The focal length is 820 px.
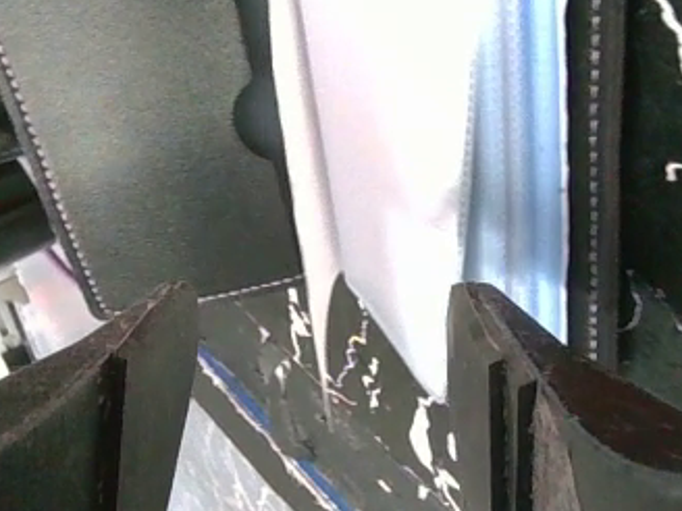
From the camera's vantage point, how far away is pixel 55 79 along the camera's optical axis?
0.611ft

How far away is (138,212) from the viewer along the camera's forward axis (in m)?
0.207

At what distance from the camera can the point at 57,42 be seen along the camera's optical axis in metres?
0.181

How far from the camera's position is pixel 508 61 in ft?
0.426

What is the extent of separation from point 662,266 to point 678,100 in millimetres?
33

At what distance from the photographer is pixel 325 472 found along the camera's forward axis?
13.75 inches

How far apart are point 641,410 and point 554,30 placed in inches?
2.59

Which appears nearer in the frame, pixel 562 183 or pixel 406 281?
pixel 562 183

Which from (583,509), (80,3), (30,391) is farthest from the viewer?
(80,3)

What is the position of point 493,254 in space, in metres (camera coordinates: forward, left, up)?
(0.153, -0.029, 0.000)

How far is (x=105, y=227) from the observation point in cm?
20.9

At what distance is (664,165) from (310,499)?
0.883 feet

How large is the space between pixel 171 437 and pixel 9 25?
0.104 metres

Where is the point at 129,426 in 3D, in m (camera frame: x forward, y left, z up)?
(0.105, 0.026, -0.021)

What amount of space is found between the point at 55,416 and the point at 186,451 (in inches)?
18.95

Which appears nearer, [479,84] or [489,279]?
[479,84]

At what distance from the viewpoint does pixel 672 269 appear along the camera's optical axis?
0.476 feet

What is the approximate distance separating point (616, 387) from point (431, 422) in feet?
0.514

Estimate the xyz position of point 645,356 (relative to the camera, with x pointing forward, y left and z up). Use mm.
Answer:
(161, -60, -20)

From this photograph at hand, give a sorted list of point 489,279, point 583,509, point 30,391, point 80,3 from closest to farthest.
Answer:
point 583,509, point 30,391, point 489,279, point 80,3

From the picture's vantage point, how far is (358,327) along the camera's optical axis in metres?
0.257

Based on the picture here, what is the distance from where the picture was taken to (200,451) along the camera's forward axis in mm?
512

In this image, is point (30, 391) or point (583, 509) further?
point (30, 391)
